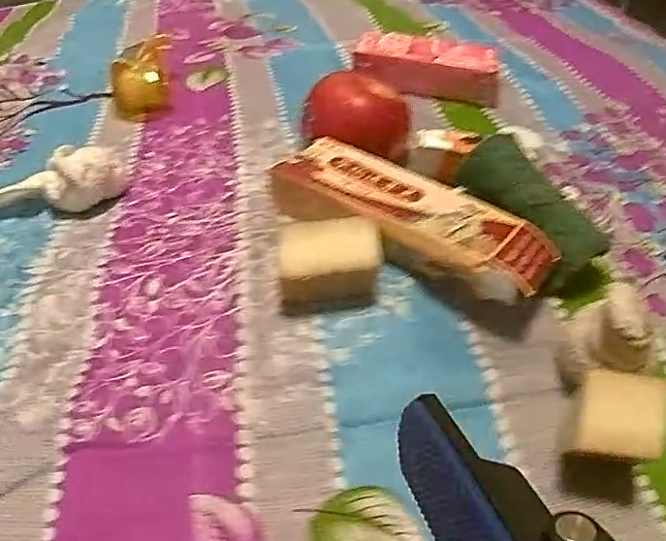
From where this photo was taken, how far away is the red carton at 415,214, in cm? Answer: Maybe 31.9 cm.
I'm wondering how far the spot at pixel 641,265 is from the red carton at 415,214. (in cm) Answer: About 15.8 cm, straight-line.
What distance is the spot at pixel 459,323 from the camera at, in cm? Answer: It's 30.3 cm away.
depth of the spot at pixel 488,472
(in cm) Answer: Around 9.3 cm.
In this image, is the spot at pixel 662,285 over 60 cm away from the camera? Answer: No.
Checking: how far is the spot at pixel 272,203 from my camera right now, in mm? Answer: Roughly 366 mm from the viewpoint.
